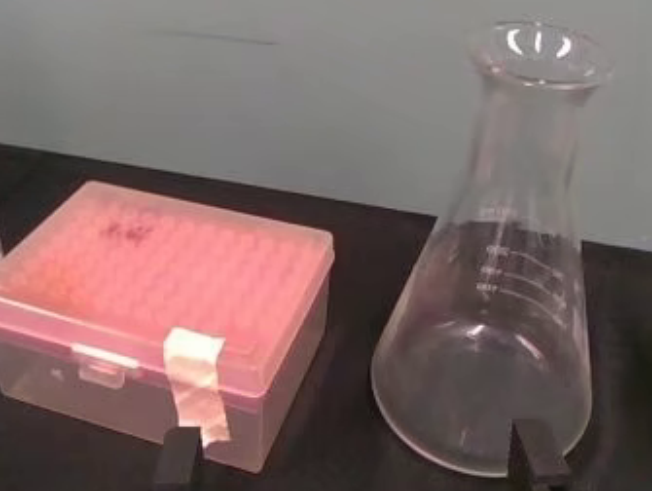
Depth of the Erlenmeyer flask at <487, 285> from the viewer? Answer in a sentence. The Erlenmeyer flask at <487, 285> lies at roughly 25.2 cm from the camera.
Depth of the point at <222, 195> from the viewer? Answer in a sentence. The point at <222, 195> lies at roughly 42.5 cm from the camera.
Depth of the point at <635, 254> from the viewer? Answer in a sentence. The point at <635, 254> lies at roughly 39.5 cm from the camera.
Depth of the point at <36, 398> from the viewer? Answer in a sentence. The point at <36, 398> lies at roughly 30.2 cm from the camera.
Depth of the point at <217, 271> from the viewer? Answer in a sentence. The point at <217, 271> lies at roughly 29.8 cm from the camera.
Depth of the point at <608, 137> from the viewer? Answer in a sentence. The point at <608, 137> lies at roughly 64.2 cm from the camera.
